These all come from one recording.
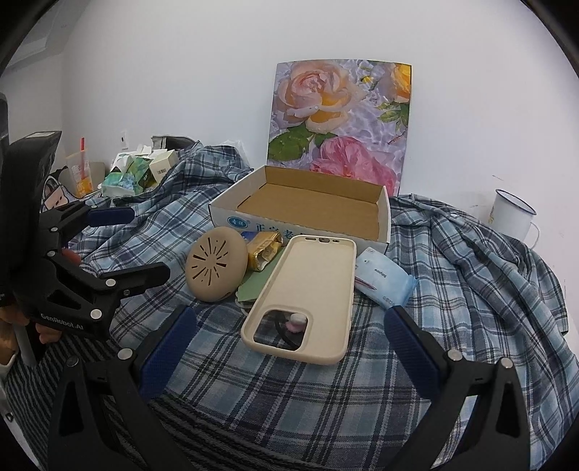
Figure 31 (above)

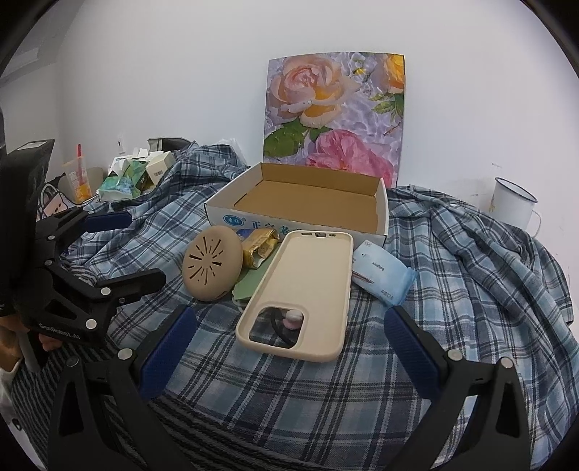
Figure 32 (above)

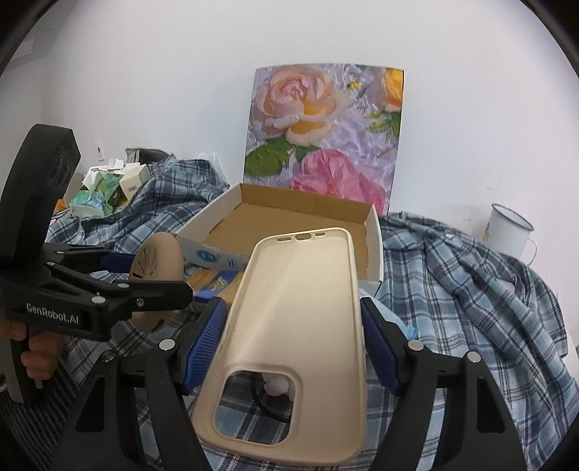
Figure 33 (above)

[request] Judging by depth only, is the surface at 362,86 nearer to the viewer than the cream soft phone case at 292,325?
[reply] No.
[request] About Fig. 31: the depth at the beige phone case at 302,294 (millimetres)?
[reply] 178 millimeters.
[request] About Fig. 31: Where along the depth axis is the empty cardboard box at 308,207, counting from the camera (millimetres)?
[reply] 365 millimeters.
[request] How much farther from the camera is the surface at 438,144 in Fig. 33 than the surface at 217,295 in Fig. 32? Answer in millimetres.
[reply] 133 millimeters.
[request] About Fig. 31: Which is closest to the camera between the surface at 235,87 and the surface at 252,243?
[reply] The surface at 252,243.
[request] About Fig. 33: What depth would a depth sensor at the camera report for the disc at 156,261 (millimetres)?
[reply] 135 millimeters.
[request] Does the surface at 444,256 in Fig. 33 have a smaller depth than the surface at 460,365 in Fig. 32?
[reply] No.
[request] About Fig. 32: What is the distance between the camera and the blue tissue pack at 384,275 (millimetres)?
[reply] 182 millimeters.
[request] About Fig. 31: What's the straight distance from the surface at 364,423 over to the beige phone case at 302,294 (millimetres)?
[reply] 116 millimeters.
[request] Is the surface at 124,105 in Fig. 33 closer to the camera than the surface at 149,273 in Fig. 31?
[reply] No.
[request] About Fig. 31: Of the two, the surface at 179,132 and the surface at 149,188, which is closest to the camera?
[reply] The surface at 149,188.
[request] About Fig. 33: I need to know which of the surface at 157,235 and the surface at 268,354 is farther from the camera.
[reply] The surface at 157,235.
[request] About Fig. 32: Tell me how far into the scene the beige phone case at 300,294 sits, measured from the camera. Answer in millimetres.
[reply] 172 millimeters.
